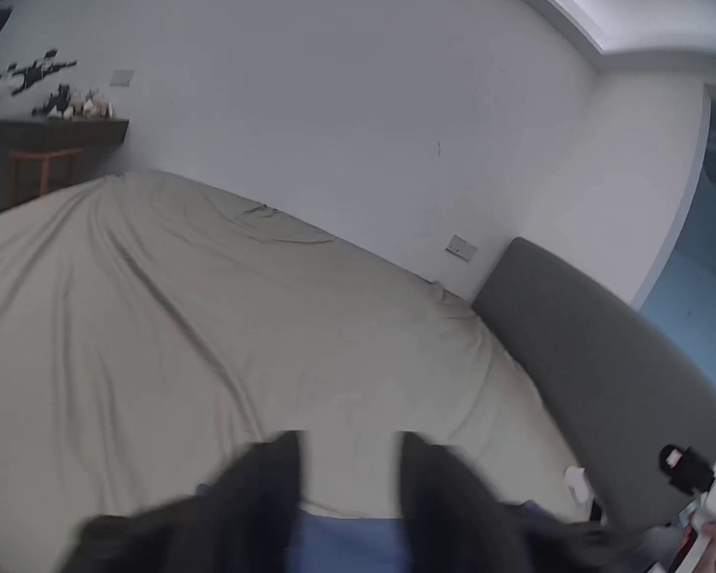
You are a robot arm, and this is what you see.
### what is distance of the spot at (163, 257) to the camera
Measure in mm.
569

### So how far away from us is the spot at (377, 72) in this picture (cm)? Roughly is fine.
108

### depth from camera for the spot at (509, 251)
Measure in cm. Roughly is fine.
143

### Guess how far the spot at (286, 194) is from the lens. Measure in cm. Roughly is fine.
131

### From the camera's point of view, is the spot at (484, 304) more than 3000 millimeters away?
no

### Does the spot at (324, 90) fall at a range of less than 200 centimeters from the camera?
yes

